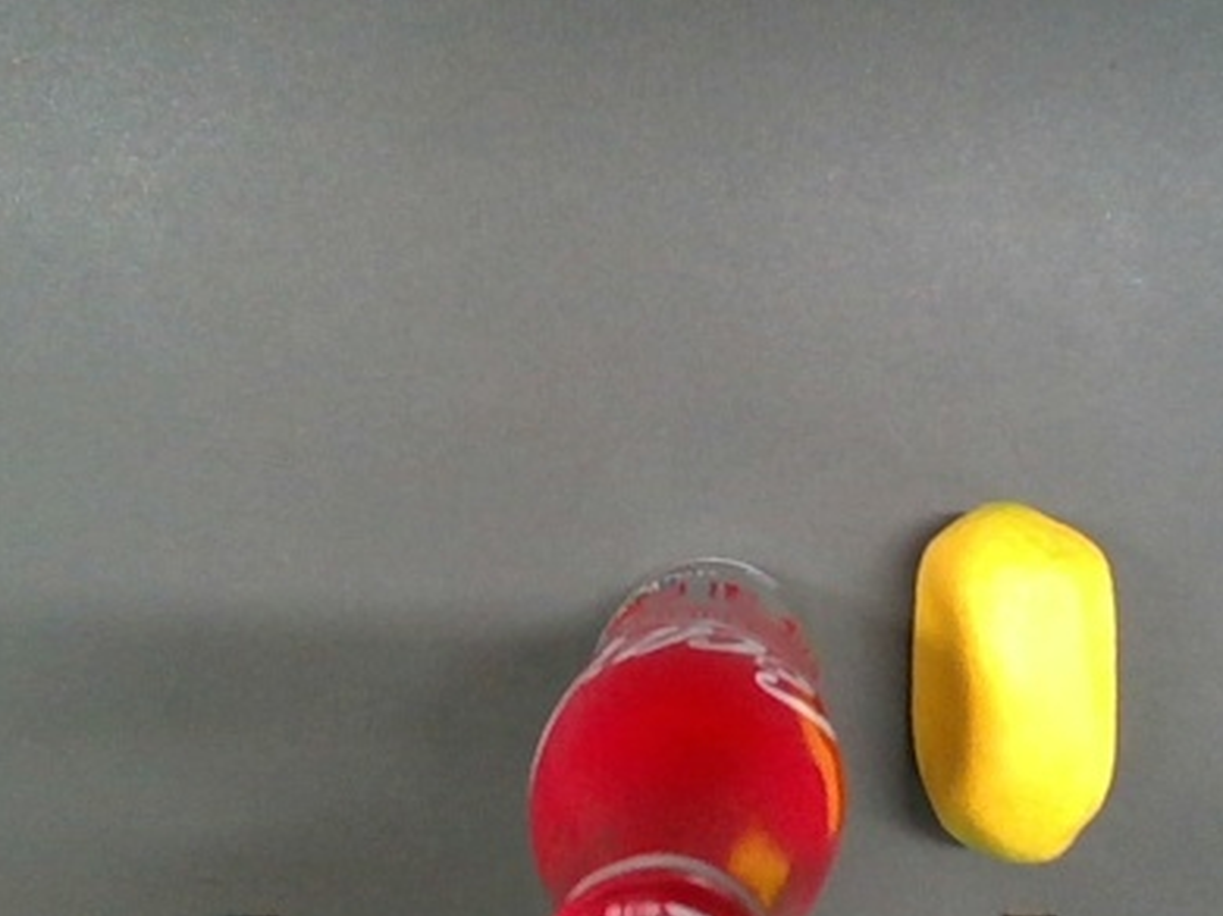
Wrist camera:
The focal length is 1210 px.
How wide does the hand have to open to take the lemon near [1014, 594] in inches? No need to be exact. 2 inches wide.
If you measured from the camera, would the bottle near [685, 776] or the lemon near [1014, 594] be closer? Should be the bottle.
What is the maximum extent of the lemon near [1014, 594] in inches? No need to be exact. Approximately 3 inches.
